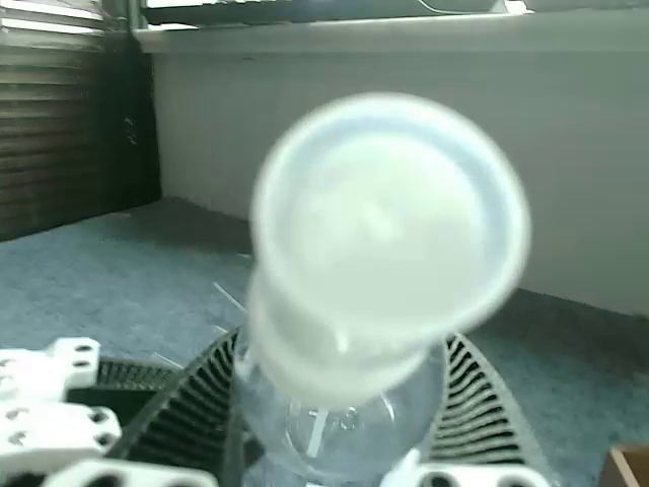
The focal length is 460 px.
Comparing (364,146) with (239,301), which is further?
(239,301)

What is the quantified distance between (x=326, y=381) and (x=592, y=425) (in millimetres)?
262

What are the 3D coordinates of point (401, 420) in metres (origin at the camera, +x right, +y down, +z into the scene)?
(0.014, 0.039, 0.101)

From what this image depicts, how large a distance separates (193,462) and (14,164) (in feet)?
2.230

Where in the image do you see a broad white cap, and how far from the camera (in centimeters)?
(389, 233), 7.2 centimeters

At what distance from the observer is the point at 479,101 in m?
0.438

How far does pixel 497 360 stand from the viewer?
13.32 inches

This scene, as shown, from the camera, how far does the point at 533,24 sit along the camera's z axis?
0.389 metres

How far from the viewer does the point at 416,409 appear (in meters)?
0.100

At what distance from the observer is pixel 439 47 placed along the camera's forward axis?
0.442 meters

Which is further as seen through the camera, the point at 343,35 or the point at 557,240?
the point at 343,35

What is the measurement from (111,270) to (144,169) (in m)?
0.323

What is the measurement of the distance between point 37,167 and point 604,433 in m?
0.708

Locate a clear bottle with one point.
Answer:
[340,431]

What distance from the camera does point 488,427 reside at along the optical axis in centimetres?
8.8

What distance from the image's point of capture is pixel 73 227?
1.891 feet

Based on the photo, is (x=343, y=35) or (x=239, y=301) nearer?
(x=239, y=301)

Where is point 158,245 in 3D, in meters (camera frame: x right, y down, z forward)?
(-0.205, 0.001, 0.529)

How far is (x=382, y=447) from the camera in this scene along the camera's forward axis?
102mm
